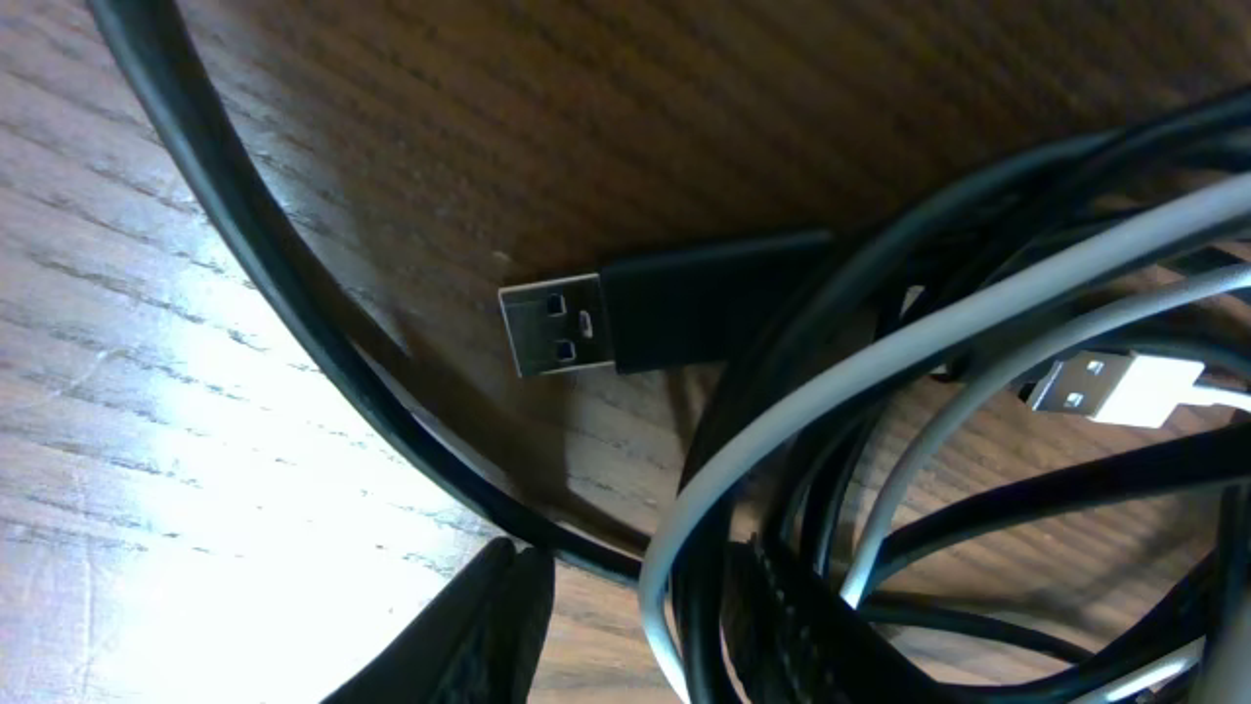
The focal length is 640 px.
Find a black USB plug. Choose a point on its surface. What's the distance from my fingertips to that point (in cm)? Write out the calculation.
Where the fingertips would meet: at (624, 576), depth: about 9.5 cm
Black USB plug: at (671, 309), depth: about 8.1 cm
Forward = object depth - fingertip depth = 8.1 - 9.5 = -1.4 cm
Right of the fingertips: about 0.6 cm
Down from the fingertips: about -3.9 cm
Distance = sqrt(forward^2 + right^2 + down^2) = sqrt((-1.4)^2 + 0.6^2 + (-3.9)^2) = 4.2 cm
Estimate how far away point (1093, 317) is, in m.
0.09
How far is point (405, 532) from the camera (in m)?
0.10
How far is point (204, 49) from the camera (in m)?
0.06
